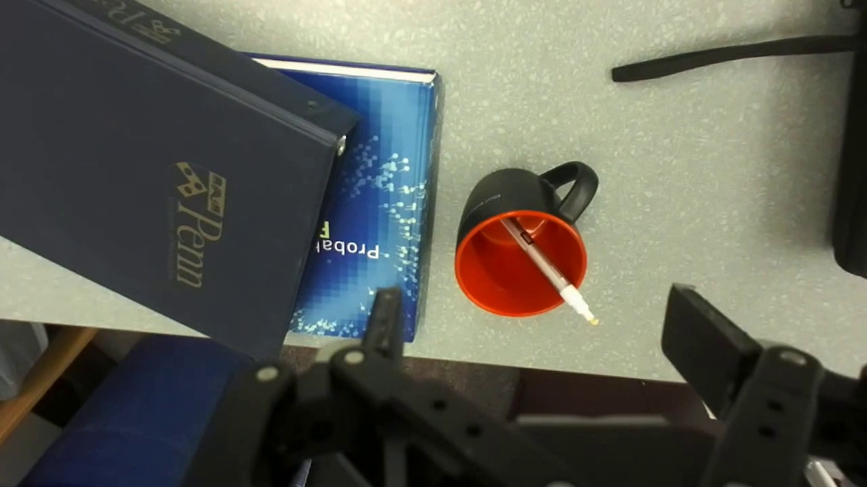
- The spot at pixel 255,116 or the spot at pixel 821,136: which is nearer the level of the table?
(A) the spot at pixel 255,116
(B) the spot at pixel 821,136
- B
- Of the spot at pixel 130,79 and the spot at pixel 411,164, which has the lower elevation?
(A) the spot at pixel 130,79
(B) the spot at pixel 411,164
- B
